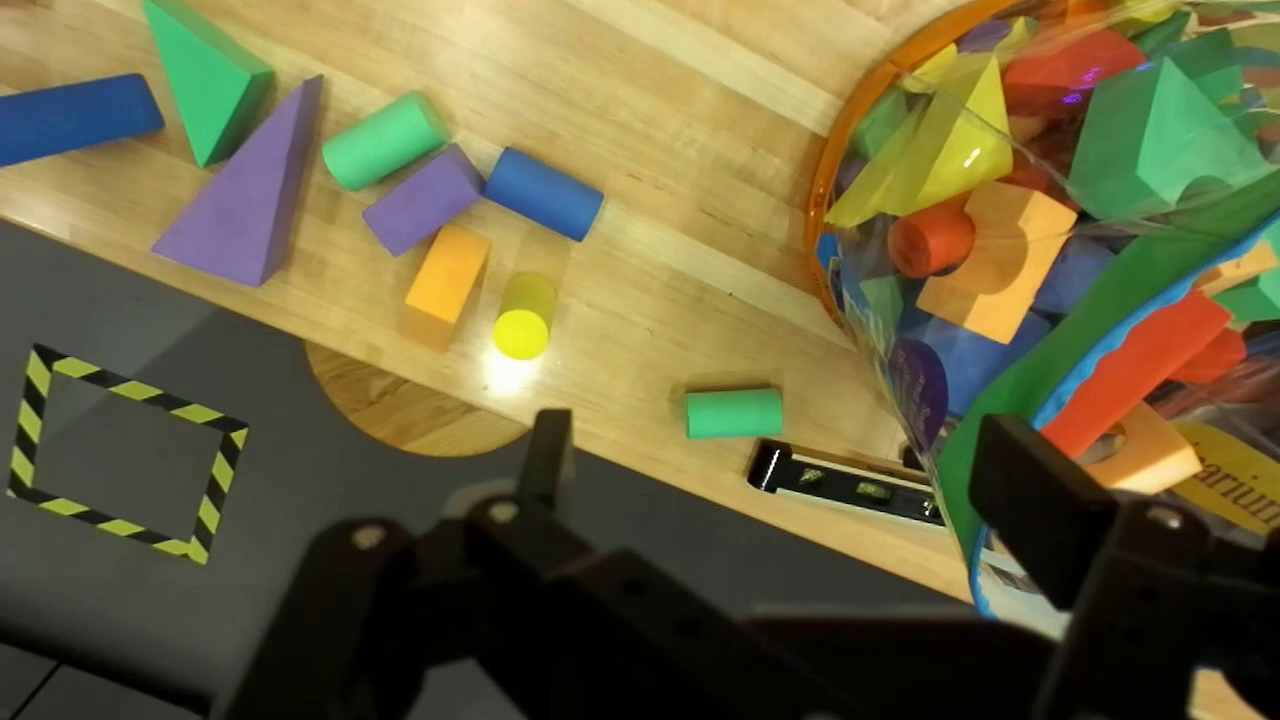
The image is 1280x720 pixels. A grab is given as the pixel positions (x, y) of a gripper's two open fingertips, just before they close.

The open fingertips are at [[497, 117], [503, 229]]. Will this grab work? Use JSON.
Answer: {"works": true}

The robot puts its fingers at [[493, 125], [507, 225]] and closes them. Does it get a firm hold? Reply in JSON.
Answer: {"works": true}

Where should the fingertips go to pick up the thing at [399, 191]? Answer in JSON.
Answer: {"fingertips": [[486, 121], [519, 237]]}

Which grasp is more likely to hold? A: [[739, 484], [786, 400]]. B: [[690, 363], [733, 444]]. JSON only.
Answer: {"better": "B", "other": "slips"}

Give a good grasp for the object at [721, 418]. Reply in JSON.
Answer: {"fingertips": [[709, 446], [751, 357]]}

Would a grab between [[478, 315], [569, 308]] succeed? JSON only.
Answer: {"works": true}

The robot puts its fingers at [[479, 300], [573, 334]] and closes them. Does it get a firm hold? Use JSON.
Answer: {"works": true}

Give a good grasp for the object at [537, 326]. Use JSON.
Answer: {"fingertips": [[485, 304], [566, 332]]}

